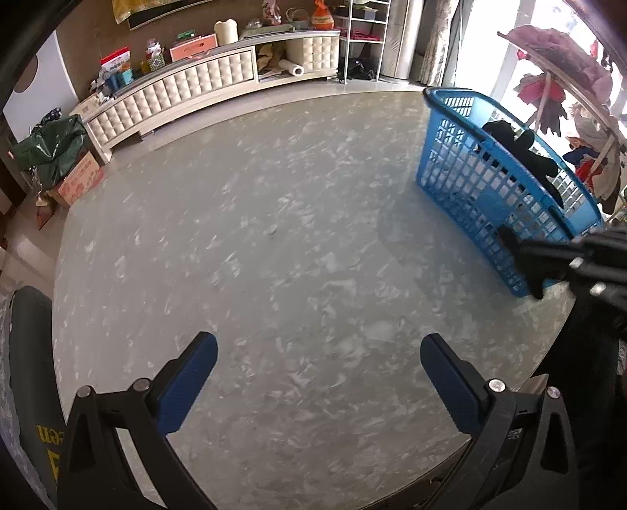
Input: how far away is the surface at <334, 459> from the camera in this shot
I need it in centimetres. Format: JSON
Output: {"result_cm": 15.2}
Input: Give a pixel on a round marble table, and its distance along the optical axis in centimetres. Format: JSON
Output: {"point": [274, 235], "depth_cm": 25.3}
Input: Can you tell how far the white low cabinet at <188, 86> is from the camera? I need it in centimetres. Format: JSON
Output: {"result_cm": 95.1}
